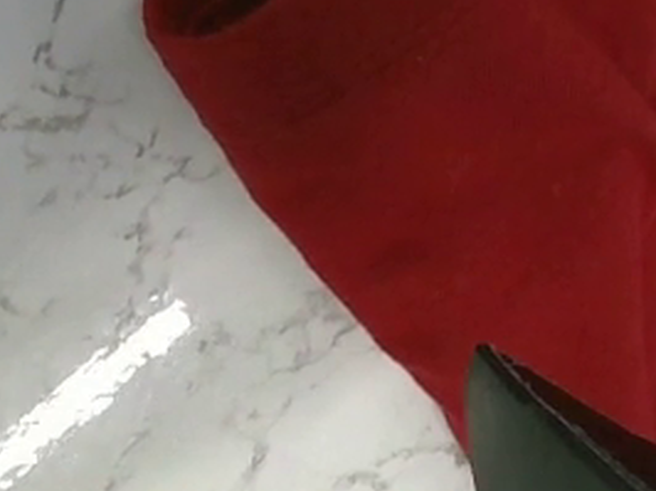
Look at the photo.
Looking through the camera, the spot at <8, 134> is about 14.0 centimetres away.
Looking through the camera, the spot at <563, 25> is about 18.4 centimetres away.
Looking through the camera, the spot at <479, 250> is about 19.9 centimetres away.
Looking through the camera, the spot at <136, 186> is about 15.6 centimetres away.
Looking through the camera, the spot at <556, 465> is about 11.2 centimetres away.
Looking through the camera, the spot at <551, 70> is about 18.5 centimetres away.
